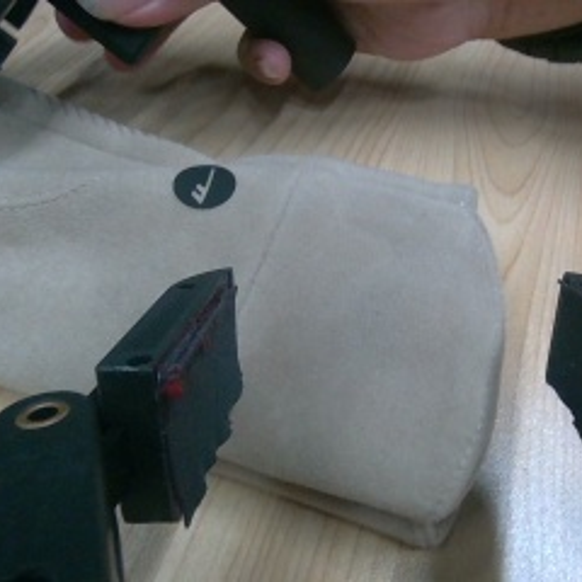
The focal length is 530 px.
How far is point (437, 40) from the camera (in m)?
0.18
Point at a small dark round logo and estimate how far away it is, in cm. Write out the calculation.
Location: (204, 183)
Endpoints: (173, 186), (234, 186)
Size in the image = 234 - 173 = 61 px
Real size: about 1.3 cm
Depth = focal length * real size / size in the image = 530 * 1.3 / 61 = 11.3 cm
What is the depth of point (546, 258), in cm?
16.4
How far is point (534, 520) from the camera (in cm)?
11.3
